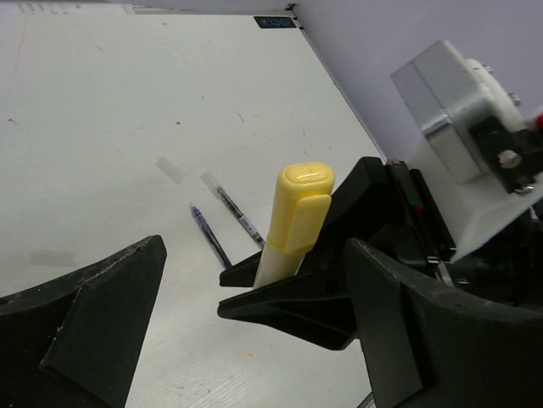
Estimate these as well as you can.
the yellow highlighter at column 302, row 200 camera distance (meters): 0.129
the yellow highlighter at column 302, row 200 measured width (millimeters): 22
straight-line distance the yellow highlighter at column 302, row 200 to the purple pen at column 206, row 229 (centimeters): 33.9
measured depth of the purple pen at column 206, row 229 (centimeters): 45.3
